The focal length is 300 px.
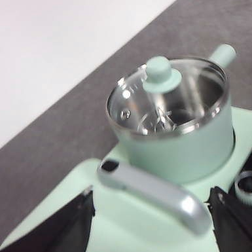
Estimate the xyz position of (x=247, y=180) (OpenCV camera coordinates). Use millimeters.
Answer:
(134, 60, 320)

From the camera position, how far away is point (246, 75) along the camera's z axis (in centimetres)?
58.4

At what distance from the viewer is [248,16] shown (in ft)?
2.504

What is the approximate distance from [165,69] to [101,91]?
0.385 m

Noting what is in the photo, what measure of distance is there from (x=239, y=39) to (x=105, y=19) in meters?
0.356

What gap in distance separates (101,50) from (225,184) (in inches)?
22.91

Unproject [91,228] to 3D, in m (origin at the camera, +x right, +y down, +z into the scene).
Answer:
(-0.037, 0.113, 0.333)

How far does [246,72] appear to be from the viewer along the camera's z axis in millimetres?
591

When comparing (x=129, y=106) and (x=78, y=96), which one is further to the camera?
(x=78, y=96)

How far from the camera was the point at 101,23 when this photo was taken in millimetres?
804

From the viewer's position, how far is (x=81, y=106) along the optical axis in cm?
69.3

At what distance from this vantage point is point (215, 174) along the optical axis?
1.186 feet

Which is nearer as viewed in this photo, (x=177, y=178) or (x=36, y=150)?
(x=177, y=178)

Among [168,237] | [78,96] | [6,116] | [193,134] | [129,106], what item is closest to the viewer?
[168,237]

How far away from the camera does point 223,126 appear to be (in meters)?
0.342

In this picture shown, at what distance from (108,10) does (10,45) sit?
29.0 centimetres

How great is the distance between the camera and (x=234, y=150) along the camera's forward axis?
379 millimetres
